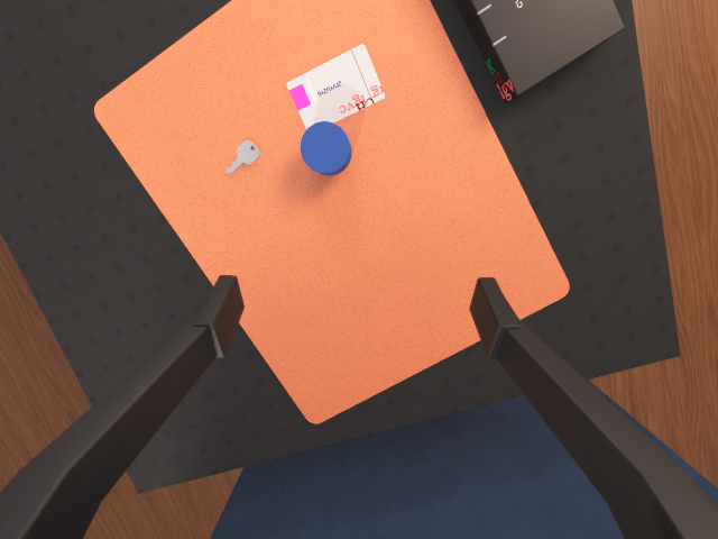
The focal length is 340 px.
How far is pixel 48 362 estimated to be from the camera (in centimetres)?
110.2

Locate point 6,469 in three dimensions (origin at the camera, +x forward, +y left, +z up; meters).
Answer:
(1.198, 1.250, -0.709)

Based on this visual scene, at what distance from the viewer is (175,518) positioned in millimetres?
1217

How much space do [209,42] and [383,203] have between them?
234 mm

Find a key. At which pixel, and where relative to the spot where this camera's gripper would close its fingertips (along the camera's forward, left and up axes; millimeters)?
[245, 155], offset (217, 118, 128)

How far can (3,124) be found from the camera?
35.8 centimetres

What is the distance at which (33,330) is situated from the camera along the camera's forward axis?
108.1 cm

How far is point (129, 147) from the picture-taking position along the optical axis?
358 mm

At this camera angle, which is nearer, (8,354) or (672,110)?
(672,110)

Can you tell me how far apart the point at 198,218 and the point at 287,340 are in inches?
6.70

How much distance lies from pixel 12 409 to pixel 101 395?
1158 millimetres

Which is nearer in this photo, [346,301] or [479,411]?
[346,301]

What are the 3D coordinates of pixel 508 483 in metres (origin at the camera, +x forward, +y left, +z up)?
(0.497, -0.220, -0.314)

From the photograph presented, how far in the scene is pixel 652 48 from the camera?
2.812 feet

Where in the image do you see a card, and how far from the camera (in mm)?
[337, 88], 338 mm

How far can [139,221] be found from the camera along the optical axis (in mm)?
375

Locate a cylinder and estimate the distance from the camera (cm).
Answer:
[325, 148], 31.9 cm

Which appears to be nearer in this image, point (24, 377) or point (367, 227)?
point (367, 227)

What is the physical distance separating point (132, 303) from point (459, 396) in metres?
0.40

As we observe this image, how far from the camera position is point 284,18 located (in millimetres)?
328
